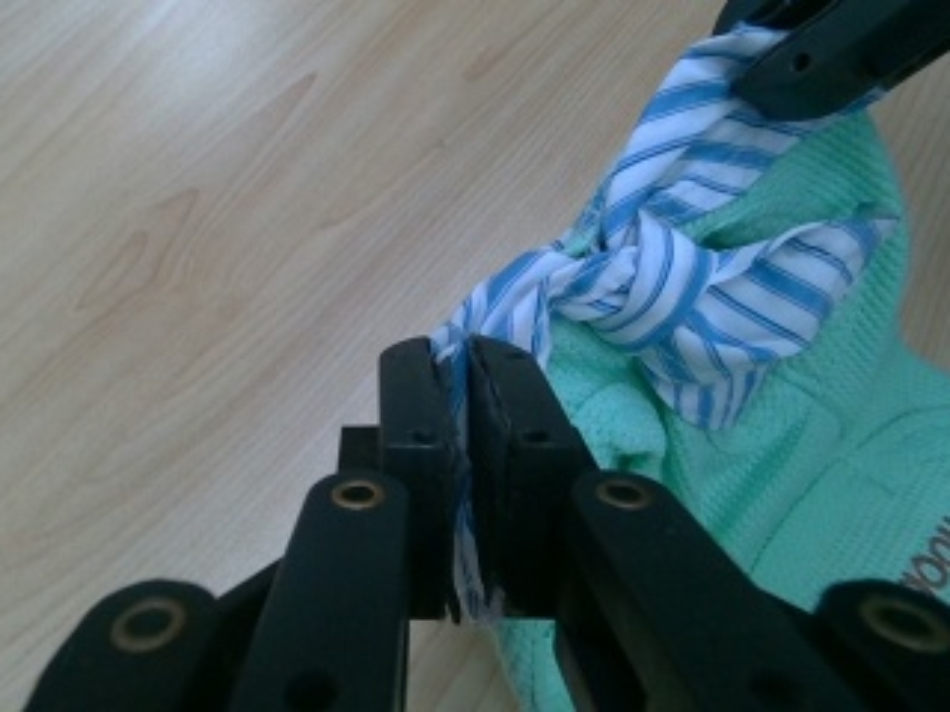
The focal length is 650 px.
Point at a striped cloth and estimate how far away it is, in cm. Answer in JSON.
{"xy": [708, 310], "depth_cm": 10.9}
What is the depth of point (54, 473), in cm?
20.3
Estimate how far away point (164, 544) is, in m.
0.195
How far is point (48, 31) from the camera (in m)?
0.276
